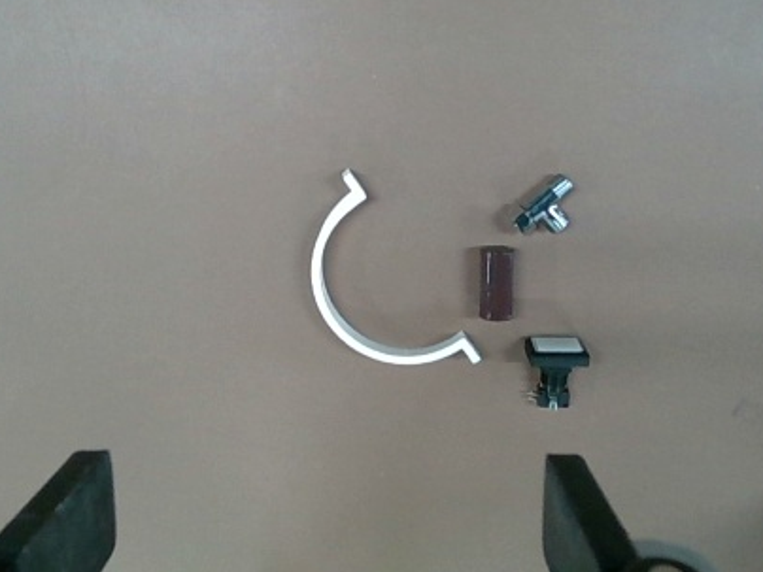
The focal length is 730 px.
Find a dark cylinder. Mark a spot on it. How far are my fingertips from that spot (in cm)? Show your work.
Where the fingertips would meet: at (328, 496), depth ≈ 16.4 cm
Dark cylinder: at (495, 287), depth ≈ 61.7 cm
Ahead = object depth − fingertip depth = 61.7 − 16.4 = 45.3 cm
Right of the fingertips ≈ 11.3 cm
Down from the fingertips ≈ -0.5 cm
Distance = √(ahead² + right² + down²) = √(45.3² + 11.3² + (-0.5)²) = 46.7 cm
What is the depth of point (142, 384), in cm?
66.5
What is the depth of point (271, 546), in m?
0.686
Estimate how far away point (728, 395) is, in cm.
65.5
